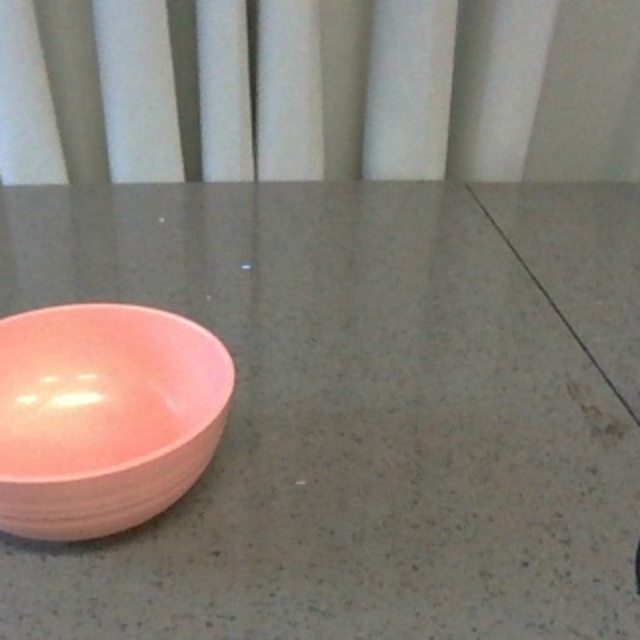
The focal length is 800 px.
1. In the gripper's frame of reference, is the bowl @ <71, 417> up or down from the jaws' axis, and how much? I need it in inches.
down: 6.1
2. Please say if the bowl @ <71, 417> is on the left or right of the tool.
left
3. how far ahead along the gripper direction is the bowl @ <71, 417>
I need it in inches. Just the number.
9.9
